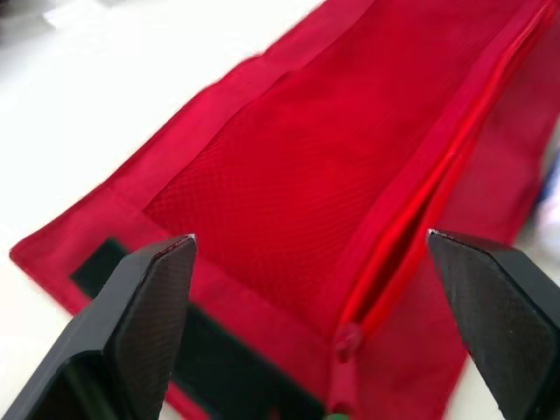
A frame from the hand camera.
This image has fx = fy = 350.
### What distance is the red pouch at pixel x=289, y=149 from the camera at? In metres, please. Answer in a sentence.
It's 0.184 meters away.

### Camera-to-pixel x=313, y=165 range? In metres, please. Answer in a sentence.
Its depth is about 0.176 meters.

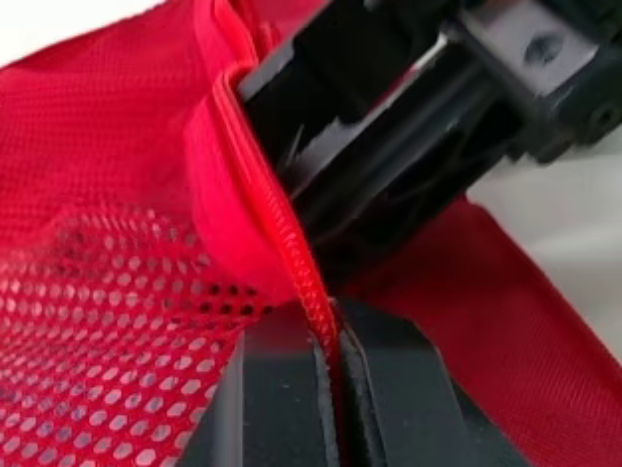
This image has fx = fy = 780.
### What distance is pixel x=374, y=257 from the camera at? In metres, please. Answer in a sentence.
It's 0.155 meters away.

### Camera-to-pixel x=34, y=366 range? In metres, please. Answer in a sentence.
Its depth is about 0.141 meters.

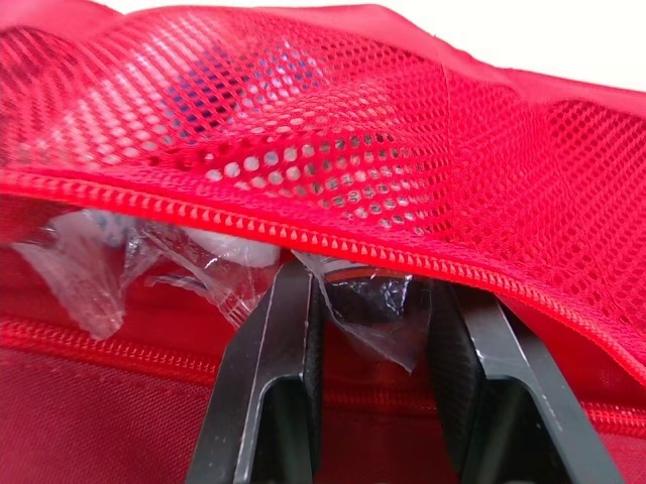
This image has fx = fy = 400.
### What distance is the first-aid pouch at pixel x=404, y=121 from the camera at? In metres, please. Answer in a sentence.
It's 0.102 meters away.

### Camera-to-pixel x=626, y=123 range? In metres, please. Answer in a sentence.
Its depth is about 0.134 meters.

